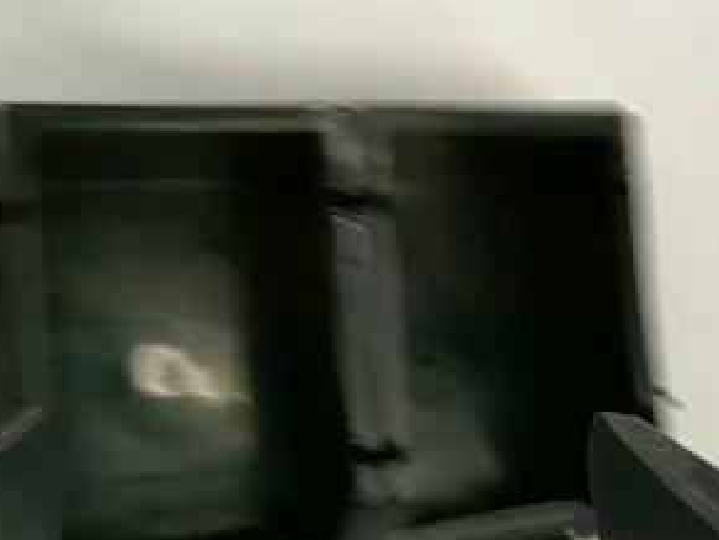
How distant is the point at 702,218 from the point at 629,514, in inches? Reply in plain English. Measured in 3D, the distance from the point at 629,514 to the point at 702,218 is 15.8 inches.
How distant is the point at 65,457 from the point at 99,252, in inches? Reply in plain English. Measured in 3D, the distance from the point at 99,252 to the point at 65,457 is 3.1 inches.
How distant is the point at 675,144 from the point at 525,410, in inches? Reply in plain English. Measured in 3D, the distance from the point at 525,410 to the point at 675,144 is 6.7 inches.
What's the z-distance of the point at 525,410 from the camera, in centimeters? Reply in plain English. The camera sees the point at 525,410 at a depth of 42.6 centimeters.
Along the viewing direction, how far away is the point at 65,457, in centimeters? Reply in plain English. The range from the camera to the point at 65,457 is 36.4 centimeters.
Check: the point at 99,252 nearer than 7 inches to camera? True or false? false
